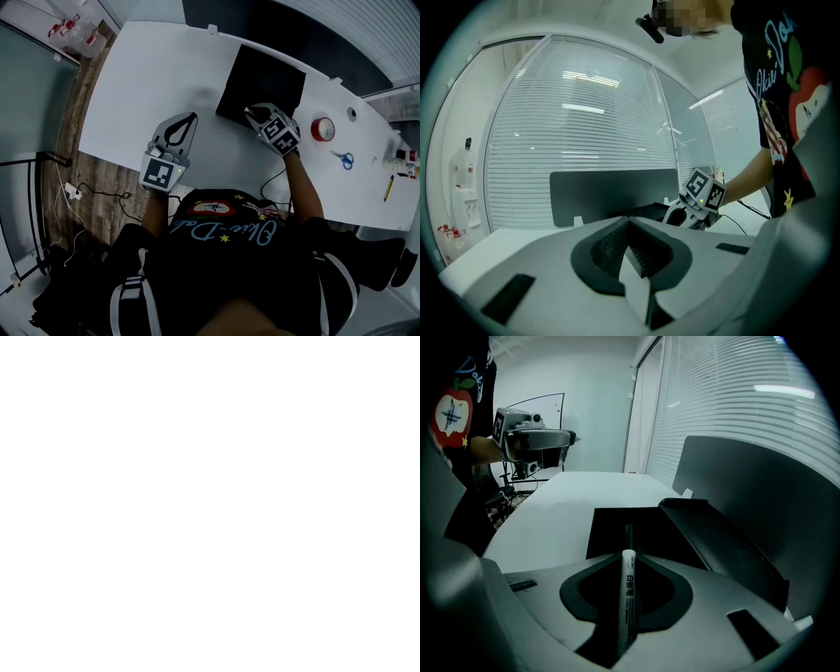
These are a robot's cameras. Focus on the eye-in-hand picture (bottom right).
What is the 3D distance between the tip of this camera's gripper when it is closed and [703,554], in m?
0.093

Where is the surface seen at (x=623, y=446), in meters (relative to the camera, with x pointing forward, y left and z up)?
(1.388, 0.089, 0.858)

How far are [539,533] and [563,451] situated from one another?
174 millimetres

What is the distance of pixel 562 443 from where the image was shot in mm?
122

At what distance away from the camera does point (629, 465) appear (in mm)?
1567

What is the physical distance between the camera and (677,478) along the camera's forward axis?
38.6cm

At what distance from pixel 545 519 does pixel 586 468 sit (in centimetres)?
144.0

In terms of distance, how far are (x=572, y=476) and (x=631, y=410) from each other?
1.405 m

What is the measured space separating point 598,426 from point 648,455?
3.420ft

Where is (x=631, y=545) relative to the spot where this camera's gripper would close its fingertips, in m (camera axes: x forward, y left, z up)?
(0.009, -0.009, 0.002)

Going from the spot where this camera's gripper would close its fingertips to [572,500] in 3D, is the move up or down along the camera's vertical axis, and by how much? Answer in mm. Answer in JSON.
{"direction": "up", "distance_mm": 61}

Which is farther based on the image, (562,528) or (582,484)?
(582,484)

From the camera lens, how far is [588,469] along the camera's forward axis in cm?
143.8

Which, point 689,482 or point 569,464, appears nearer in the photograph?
point 689,482

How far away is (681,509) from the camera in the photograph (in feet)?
0.565

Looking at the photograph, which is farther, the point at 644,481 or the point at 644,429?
the point at 644,429

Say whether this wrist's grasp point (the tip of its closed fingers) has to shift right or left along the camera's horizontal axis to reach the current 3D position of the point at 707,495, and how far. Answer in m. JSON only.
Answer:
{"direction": "right", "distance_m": 0.250}

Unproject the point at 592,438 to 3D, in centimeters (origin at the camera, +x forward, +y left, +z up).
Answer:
(123.6, 53.9, 92.8)

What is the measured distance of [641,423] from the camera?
4.132 feet

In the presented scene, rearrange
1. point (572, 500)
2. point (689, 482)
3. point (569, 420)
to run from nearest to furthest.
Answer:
point (572, 500) < point (689, 482) < point (569, 420)

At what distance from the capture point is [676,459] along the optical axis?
1.448ft

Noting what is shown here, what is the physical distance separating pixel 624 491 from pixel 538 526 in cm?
29.2

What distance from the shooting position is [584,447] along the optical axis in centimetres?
127.2

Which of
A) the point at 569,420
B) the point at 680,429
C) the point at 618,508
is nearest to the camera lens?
the point at 618,508

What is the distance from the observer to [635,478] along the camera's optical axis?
0.560 metres

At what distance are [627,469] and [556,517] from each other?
1509mm

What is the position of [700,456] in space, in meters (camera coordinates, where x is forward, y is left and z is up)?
(0.275, -0.237, 0.157)
